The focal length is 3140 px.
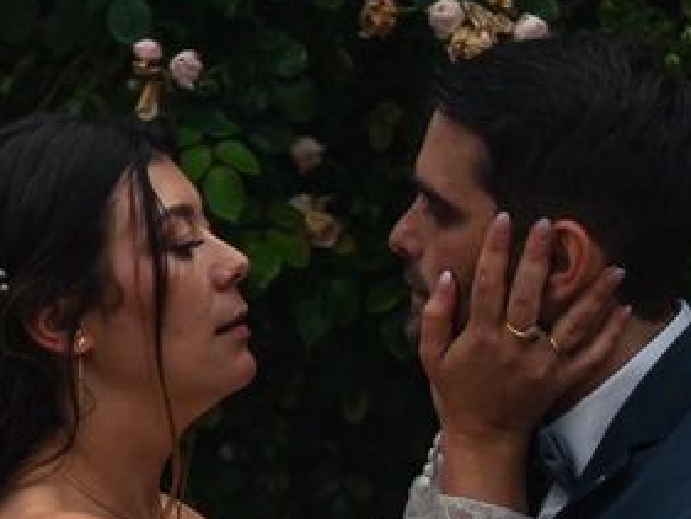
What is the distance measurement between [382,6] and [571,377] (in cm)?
110

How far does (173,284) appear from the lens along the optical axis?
3.07 metres

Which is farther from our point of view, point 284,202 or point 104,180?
point 284,202

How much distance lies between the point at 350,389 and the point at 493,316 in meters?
1.39

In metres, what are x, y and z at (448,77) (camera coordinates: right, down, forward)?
(0.10, -0.17, 2.91)

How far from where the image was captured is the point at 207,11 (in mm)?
4017

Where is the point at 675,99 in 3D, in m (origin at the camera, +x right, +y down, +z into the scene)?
(0.30, -0.14, 2.84)

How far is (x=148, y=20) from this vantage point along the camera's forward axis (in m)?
3.90

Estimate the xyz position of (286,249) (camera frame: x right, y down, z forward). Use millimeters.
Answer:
(-73, -12, 3899)

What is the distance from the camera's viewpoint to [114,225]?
10.1 ft

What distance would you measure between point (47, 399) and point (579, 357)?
59 cm

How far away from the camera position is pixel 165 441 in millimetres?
3124

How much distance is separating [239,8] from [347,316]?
412mm

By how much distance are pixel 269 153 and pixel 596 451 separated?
128cm

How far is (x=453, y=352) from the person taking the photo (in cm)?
282

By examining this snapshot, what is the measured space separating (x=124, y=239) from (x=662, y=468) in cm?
62

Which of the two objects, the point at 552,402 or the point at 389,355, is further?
the point at 389,355

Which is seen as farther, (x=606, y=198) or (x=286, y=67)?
(x=286, y=67)

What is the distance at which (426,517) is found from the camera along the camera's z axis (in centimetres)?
304

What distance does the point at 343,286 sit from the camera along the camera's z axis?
3996 millimetres

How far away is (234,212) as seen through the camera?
149 inches
